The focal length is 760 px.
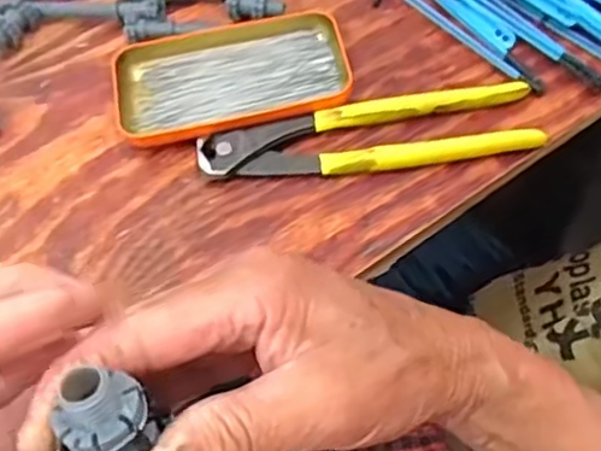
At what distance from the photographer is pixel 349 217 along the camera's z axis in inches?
17.46

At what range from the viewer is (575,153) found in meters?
1.10

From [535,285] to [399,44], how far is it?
0.48 m

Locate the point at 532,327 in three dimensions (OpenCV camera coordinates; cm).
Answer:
(27.6, 12.1, 89.1)

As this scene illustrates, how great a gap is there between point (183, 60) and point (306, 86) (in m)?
0.09

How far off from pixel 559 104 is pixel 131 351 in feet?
1.11

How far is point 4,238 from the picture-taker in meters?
0.46

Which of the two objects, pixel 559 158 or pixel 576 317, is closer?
pixel 576 317

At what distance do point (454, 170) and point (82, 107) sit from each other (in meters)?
0.24

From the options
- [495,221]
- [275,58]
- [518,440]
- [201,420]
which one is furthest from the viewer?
[495,221]

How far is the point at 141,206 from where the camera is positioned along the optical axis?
46.2 cm

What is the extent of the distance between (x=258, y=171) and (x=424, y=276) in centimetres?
61.6

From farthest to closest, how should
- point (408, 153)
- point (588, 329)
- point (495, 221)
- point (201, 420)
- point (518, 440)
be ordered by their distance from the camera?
point (495, 221) → point (588, 329) → point (408, 153) → point (518, 440) → point (201, 420)

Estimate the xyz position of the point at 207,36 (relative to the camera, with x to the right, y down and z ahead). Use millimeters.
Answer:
(-62, -126, 513)

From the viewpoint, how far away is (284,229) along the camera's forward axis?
442 mm

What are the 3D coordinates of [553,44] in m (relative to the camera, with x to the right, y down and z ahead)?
(0.165, -0.118, 0.483)

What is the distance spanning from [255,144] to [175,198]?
58 mm

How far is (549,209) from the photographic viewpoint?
1.09 meters

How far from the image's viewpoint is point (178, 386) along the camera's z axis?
29.4 cm

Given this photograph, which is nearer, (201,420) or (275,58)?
(201,420)

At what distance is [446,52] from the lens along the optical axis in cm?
49.9

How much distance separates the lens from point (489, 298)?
3.115ft

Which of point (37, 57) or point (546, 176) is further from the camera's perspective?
point (546, 176)
